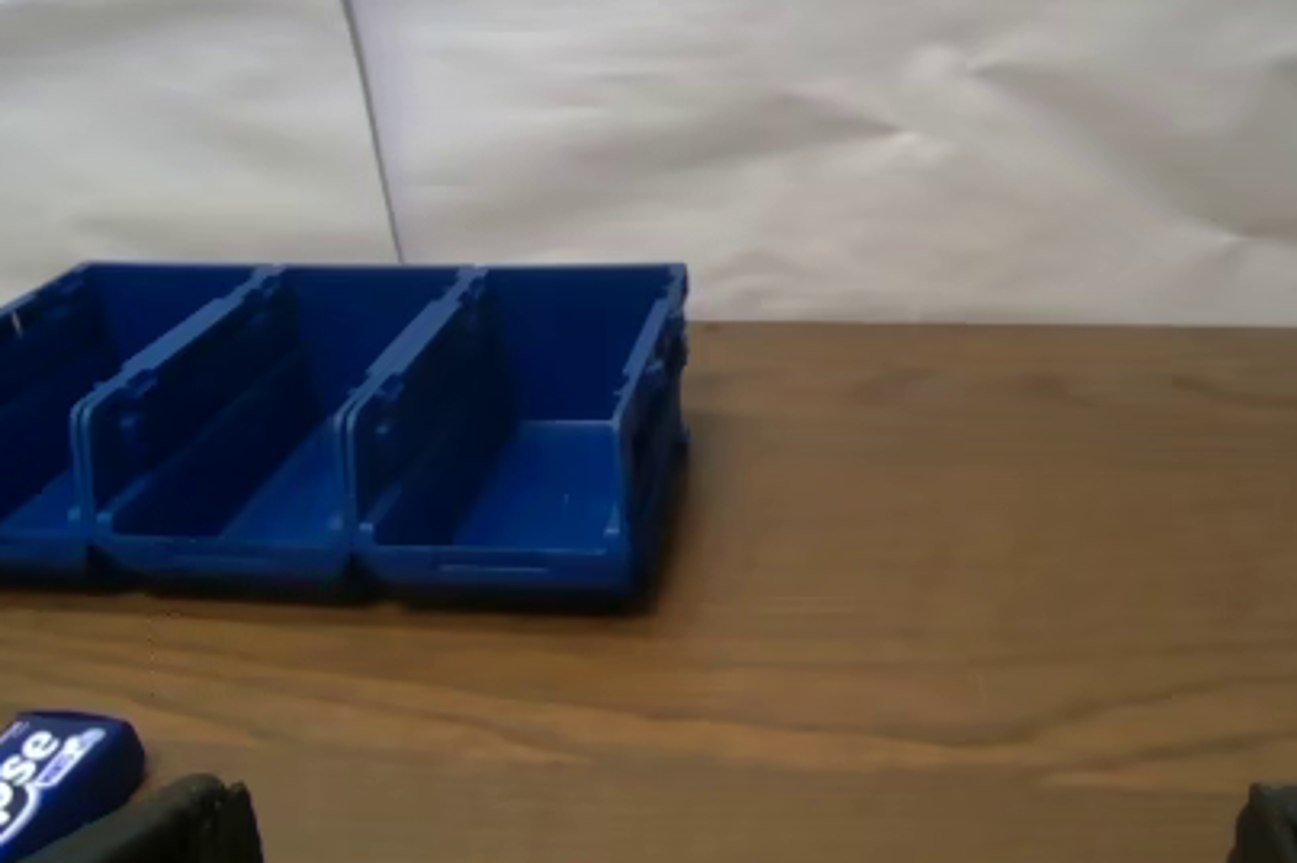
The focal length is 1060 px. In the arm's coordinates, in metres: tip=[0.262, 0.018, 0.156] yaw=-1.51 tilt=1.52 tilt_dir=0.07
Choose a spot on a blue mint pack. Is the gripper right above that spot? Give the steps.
Blue mint pack: at (59, 771)
Going straight down, the gripper lands: below the image
Error right in the image ≈ -0.207 m
Error up in the image ≈ 0.135 m
Image right, in the arm's axes = (cos(yaw), sin(yaw)) = (cos(-1.51), sin(-1.51)) = (0.061, -0.998)
Image up, in the arm's axes = (-sin(yaw), cos(yaw)) = (0.998, 0.061)
Move = error right * image right + error up * image up = -0.207 * (0.061, -0.998) + 0.135 * (0.998, 0.061) = (0.122, 0.215) m
New position = tip + move = (0.262, 0.018) + (0.122, 0.215) = (0.384, 0.233) m
Length of the move = sqrt(0.122^2 + 0.215^2) = 0.247 m
Lined up (within 0.02 m)? 0.247 >= 0.02, so no
